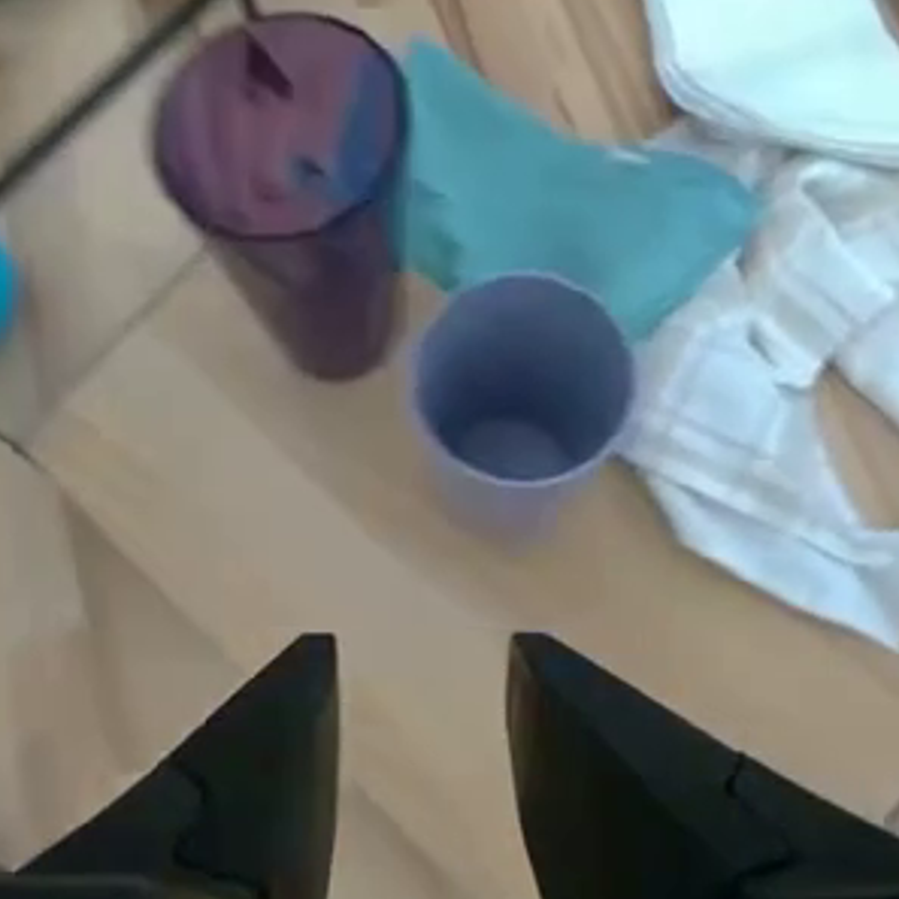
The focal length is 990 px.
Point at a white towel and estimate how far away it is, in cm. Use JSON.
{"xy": [785, 68], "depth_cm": 50.9}
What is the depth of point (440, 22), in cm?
57.4
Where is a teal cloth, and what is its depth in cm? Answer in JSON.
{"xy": [537, 204], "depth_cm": 51.3}
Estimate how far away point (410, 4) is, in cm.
58.1
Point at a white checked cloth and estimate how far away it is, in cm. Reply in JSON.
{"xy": [891, 283], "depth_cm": 48.5}
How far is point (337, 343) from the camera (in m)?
0.426
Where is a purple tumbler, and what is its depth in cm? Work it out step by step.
Position in the image: (279, 119)
Edges: (164, 188), (400, 201)
Apparent size = √((400 - 164)² + (201 - 188)²) = 236 px
Physical size ≈ 8.2 cm
Distance from the camera = focal length · physical size / apparent size = 990 · 8.2 / 236 = 34.4 cm
